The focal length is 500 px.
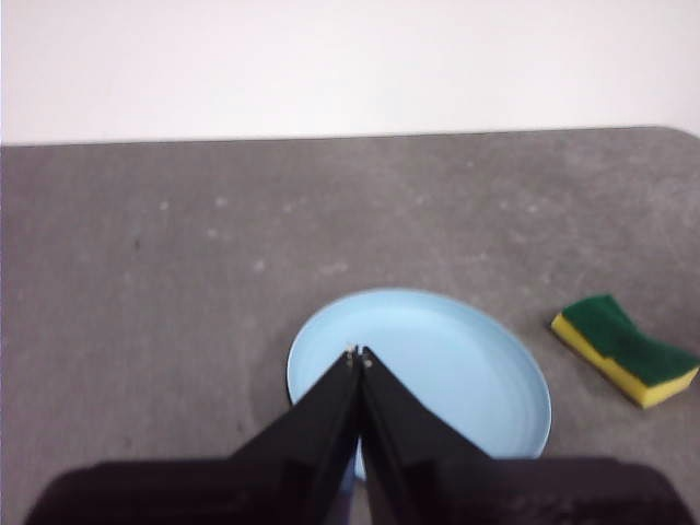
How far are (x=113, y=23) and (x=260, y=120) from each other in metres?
0.227

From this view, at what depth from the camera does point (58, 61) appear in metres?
0.645

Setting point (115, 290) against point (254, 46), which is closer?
point (115, 290)

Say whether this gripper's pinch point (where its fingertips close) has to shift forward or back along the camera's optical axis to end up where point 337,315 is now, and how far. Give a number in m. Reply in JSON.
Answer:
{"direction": "forward", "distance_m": 0.312}

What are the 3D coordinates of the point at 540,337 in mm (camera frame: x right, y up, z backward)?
(173, -70, -472)

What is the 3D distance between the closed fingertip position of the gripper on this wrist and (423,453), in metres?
0.045

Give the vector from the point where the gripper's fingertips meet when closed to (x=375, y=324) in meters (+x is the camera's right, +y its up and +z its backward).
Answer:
(0.015, -0.026, -0.326)

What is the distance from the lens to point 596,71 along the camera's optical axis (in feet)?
2.994

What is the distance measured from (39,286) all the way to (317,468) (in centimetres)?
48.0

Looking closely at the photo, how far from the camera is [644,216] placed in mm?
701

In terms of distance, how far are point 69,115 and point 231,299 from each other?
1.383ft

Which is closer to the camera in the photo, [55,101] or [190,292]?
[190,292]

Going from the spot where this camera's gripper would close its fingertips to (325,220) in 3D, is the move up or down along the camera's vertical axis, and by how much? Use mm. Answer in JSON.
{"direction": "up", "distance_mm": 82}

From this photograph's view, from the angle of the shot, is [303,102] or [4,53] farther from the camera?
[303,102]

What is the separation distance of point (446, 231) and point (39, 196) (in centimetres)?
48.6

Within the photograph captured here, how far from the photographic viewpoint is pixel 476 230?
0.624 metres

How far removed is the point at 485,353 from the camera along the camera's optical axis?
0.431 meters

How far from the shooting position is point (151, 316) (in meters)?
0.442

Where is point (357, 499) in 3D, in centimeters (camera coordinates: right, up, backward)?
(-0.1, -15.4, -32.5)

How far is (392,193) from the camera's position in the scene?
0.686 metres

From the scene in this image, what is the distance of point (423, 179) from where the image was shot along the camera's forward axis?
729 millimetres

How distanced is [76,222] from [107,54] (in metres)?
0.256

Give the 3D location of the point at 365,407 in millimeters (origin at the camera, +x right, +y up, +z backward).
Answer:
(2, -31, -106)

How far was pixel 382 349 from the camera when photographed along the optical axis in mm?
430

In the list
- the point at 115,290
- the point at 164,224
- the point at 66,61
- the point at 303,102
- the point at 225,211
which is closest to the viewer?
the point at 115,290

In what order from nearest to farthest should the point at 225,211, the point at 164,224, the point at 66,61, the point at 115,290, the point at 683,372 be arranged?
the point at 683,372 → the point at 115,290 → the point at 164,224 → the point at 225,211 → the point at 66,61

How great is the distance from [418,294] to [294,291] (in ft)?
0.400
